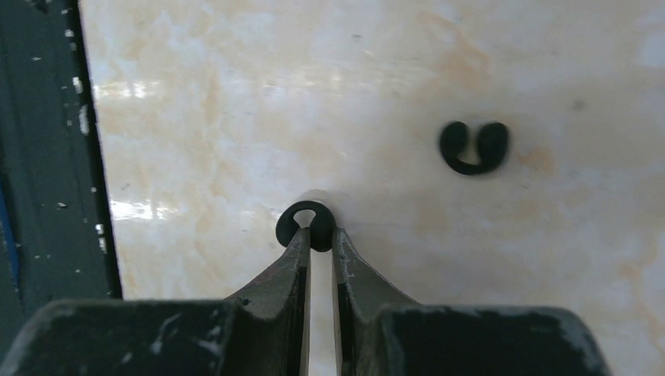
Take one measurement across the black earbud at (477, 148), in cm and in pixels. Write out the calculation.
True size ≈ 2.5 cm
Endpoints: (439, 147), (507, 149)
Apparent size = sqrt((507 - 439)^2 + (149 - 147)^2) = 68 px
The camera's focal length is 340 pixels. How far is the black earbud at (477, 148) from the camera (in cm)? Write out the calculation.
Distance = focal length * true size / apparent size = 340 * 2.5 / 68 = 12.5 cm
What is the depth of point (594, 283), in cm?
14.3
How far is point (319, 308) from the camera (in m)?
0.171
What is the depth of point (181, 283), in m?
0.184
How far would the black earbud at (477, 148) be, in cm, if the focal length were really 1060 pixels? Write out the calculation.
Distance = focal length * true size / apparent size = 1060 * 2.5 / 68 = 39.0 cm
